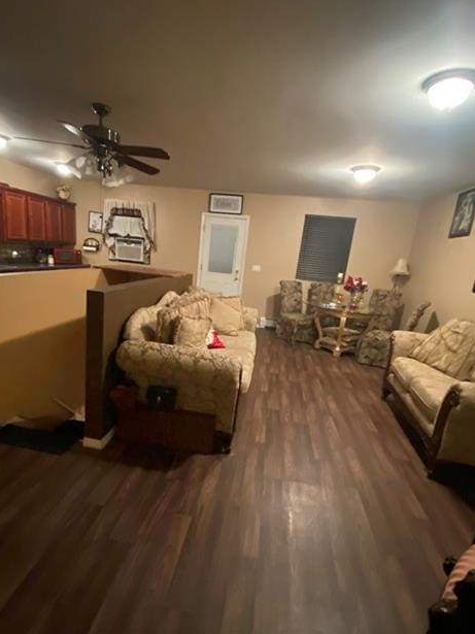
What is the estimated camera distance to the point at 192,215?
19.4ft

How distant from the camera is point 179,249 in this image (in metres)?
6.09

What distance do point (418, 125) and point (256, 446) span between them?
2.82 m

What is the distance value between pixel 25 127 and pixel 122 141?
3.31 ft

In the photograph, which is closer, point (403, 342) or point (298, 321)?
point (403, 342)

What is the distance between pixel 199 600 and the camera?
1.18m

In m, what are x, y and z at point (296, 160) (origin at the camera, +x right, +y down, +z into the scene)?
(0.67, -1.81, 3.74)

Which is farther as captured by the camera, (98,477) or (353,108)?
(353,108)

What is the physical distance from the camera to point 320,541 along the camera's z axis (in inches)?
60.6

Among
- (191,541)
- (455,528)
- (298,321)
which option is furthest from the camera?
(298,321)

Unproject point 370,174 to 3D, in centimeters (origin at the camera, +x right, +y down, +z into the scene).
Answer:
(152, -163, 375)

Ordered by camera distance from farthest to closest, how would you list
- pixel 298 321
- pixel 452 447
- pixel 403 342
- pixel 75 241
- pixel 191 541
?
pixel 75 241, pixel 298 321, pixel 403 342, pixel 452 447, pixel 191 541

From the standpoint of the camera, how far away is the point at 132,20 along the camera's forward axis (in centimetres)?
166

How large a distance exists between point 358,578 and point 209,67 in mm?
2968

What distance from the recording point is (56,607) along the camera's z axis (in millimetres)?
1073

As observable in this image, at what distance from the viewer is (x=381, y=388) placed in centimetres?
363

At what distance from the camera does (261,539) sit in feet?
4.93

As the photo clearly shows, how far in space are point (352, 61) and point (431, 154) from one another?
183 cm

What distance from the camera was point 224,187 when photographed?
552 cm

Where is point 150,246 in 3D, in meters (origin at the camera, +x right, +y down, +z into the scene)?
(-1.76, -1.37, 6.09)

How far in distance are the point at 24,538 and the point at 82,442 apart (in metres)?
0.76

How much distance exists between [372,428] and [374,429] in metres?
0.02
